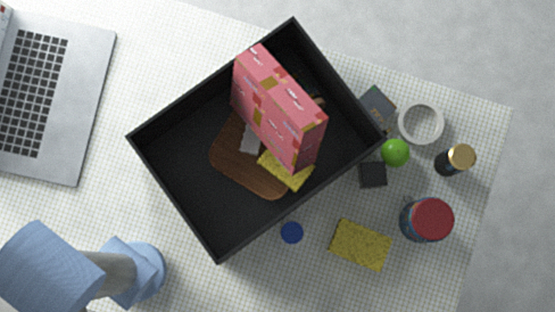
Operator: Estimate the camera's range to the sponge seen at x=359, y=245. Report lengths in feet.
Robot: 4.9
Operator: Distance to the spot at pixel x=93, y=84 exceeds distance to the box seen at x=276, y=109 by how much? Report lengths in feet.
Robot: 0.7
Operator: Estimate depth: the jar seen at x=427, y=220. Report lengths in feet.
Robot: 4.7
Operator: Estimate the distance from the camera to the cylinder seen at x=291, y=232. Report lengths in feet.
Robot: 5.0
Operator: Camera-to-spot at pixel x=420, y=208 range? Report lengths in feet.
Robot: 4.7
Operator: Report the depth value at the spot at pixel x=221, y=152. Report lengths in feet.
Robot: 5.1
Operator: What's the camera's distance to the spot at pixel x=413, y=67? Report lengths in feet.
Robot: 7.8
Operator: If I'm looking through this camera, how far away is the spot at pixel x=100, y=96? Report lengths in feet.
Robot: 5.1
